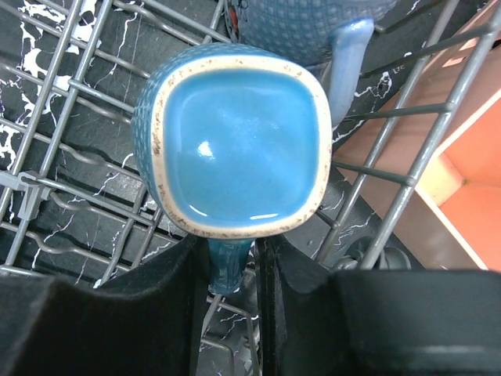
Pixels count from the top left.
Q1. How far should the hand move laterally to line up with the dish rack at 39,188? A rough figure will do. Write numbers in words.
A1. Twelve centimetres to the left.

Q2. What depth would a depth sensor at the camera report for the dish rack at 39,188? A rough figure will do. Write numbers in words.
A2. Eighteen centimetres.

